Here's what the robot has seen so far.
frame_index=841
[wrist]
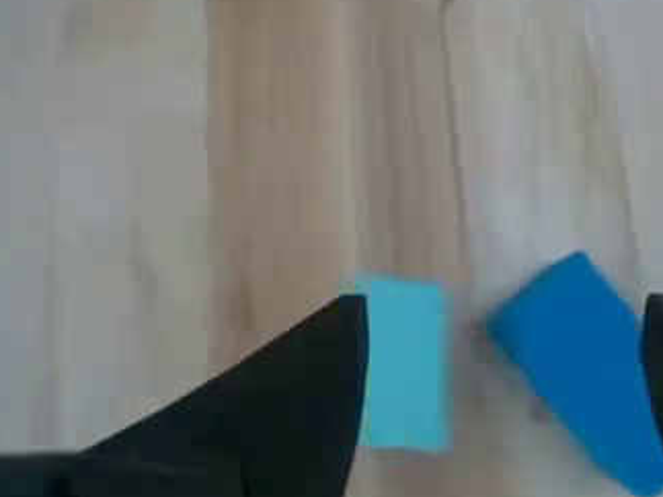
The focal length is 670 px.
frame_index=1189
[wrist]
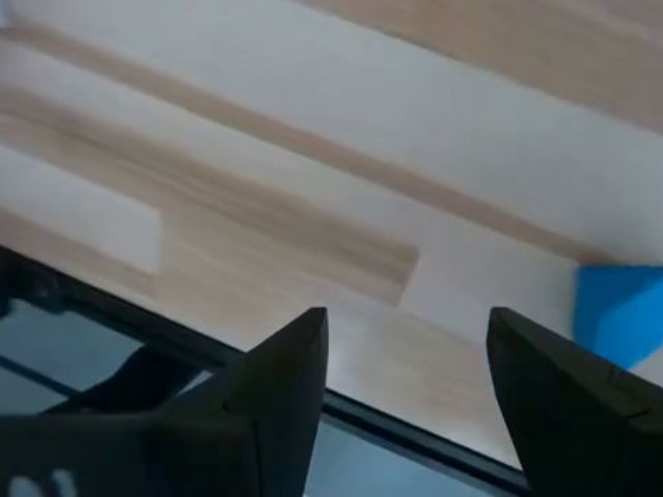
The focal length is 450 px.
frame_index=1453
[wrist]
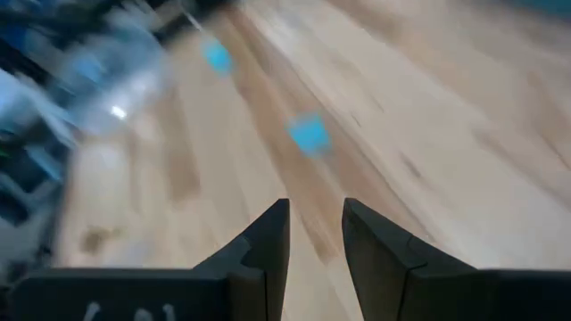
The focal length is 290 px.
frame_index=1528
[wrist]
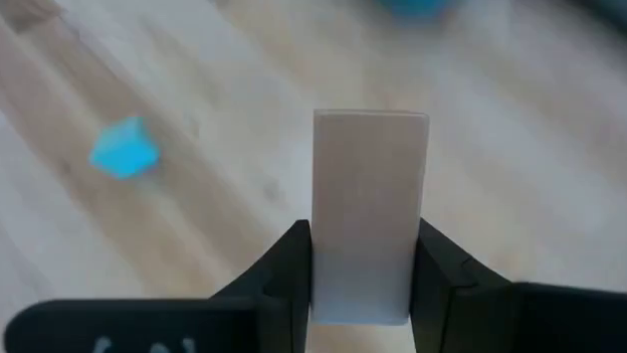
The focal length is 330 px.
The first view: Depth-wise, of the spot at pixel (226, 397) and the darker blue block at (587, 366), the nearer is the spot at pixel (226, 397).
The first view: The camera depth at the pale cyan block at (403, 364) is 177mm.
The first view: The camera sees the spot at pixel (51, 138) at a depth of 217mm.
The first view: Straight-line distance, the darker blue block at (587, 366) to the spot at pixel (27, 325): 159mm.
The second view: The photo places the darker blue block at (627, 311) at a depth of 140mm.
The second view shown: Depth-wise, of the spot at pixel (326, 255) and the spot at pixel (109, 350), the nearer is the spot at pixel (326, 255).
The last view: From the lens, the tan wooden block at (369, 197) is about 85mm away.
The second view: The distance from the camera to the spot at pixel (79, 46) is 166mm.
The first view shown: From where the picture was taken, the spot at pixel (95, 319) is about 209mm away.
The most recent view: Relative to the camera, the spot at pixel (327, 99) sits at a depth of 259mm.
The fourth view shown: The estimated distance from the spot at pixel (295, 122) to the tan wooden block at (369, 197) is 176mm.
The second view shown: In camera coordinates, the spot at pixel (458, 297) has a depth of 168mm.
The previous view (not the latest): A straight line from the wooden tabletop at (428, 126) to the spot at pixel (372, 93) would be 70mm long.
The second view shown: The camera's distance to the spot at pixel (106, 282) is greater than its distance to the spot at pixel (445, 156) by 76mm.
